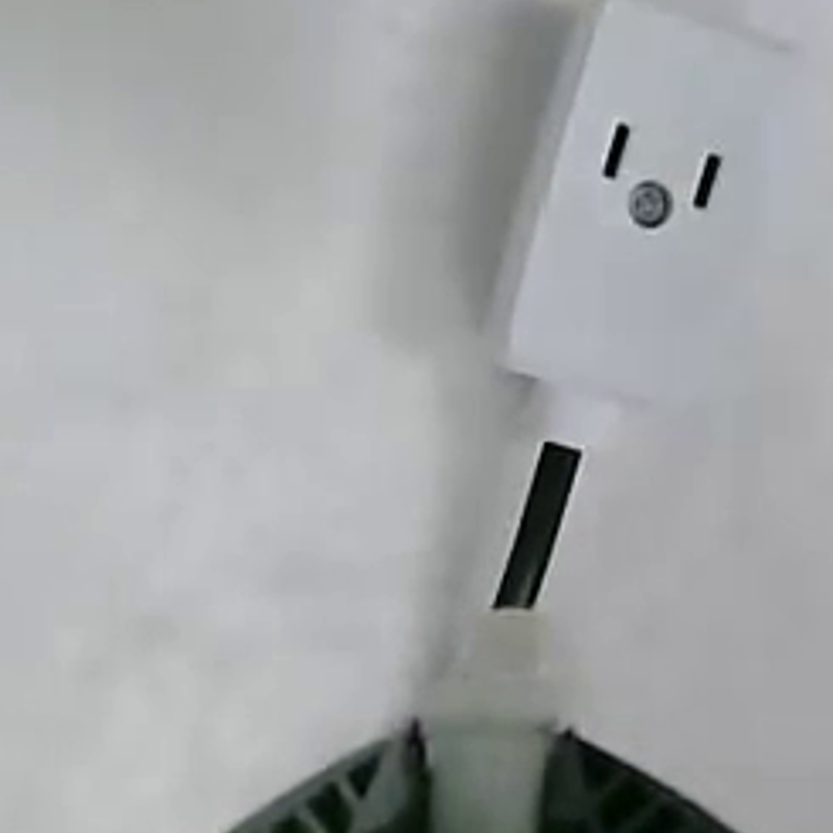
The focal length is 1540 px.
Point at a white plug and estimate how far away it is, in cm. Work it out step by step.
Position in the image: (623, 283)
Endpoints: (593, 396), (695, 25)
Span in the image = sqrt((695 - 593)^2 + (396 - 25)^2) = 385 px
True span: about 4.4 cm
Distance = focal length * true span / span in the image = 1540 * 4.4 / 385 = 17.6 cm
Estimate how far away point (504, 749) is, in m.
0.130
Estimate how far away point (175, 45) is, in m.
0.179
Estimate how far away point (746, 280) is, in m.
0.182
